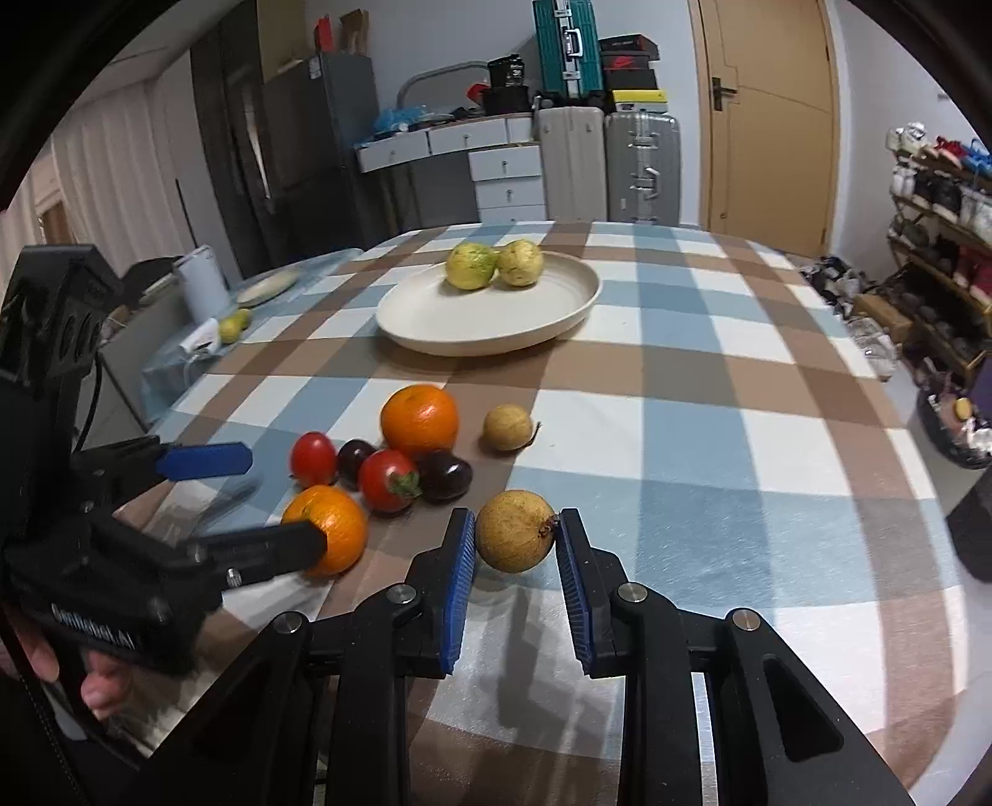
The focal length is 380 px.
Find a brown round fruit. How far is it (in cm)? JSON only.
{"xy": [514, 535], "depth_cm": 11.8}
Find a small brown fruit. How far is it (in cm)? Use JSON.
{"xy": [508, 426], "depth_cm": 19.4}
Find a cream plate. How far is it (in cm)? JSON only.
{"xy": [425, 314], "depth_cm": 34.0}
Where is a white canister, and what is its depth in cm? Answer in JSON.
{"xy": [204, 292], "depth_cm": 80.3}
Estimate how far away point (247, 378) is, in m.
0.316
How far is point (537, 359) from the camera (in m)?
0.269
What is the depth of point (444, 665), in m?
0.065
